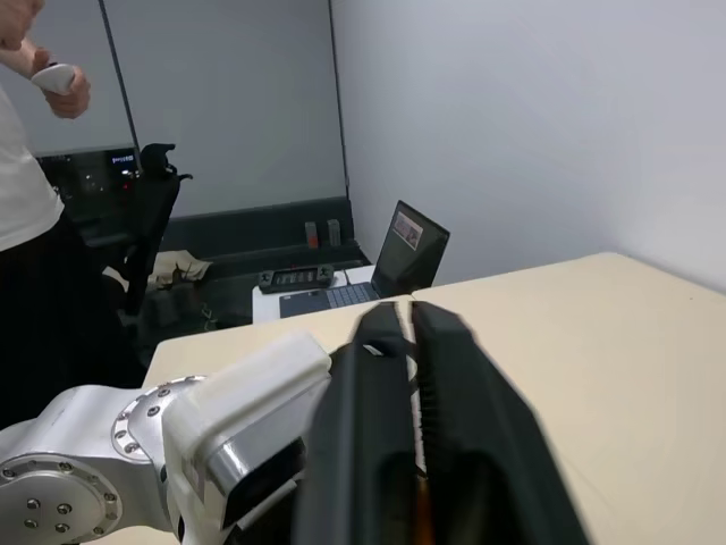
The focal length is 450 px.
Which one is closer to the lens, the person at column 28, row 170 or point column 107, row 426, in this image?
point column 107, row 426
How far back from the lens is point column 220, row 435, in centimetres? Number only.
9.7
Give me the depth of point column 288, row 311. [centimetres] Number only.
98.9
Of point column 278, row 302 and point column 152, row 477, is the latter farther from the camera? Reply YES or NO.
NO
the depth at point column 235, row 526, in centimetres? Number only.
11.4
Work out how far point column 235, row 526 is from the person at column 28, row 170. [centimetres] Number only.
93.0
